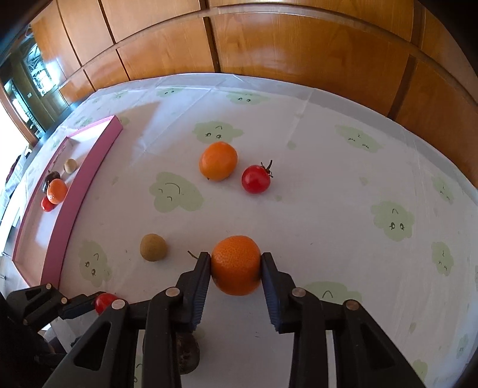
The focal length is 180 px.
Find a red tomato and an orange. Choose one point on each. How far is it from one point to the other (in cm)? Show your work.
Red tomato: at (256, 177), depth: about 16.0 cm
Orange: at (236, 256), depth: about 10.9 cm
Difference across the image: about 6.0 cm
Depth difference = 16.0 - 10.9 = 5.1 cm
Straight-line distance = sqrt(difference across the image^2 + depth difference^2) = sqrt(6.0^2 + 5.1^2) = 7.9 cm
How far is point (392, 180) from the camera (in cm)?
16.3
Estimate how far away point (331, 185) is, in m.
0.169
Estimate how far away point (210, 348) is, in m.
0.113
